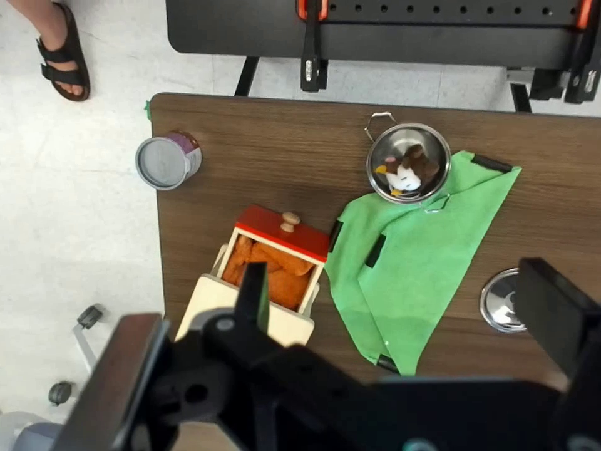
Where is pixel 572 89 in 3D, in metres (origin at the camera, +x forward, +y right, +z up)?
(0.417, 0.252, 0.126)

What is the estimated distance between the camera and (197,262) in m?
0.678

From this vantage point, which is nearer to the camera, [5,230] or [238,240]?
[238,240]

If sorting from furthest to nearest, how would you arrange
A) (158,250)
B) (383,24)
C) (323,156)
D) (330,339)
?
(158,250) > (330,339) > (323,156) > (383,24)

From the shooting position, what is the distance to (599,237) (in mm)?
559

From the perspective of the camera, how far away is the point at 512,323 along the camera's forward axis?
0.611m

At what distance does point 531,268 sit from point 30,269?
5.910 ft

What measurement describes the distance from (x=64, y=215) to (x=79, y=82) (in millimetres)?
450

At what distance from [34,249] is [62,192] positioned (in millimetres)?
252

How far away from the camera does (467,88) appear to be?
45.95 inches

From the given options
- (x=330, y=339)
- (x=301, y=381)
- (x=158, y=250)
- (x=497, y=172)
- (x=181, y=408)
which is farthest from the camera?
(x=158, y=250)

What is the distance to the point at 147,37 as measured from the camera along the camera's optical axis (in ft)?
4.252

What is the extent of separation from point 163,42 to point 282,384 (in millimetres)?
1372

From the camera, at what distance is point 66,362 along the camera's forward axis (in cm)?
175.2

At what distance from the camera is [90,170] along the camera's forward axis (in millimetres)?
1471

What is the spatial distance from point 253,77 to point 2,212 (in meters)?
0.994

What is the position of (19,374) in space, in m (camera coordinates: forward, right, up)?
(1.809, -1.080, -0.575)

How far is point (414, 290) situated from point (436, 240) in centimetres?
7.8

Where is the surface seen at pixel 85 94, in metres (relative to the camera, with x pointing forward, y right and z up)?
(1.367, -0.626, 0.383)

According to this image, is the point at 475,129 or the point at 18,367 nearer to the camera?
the point at 475,129

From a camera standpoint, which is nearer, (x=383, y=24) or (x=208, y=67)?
(x=383, y=24)

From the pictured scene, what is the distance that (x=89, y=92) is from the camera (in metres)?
1.382

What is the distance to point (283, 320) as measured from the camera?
57.1 centimetres
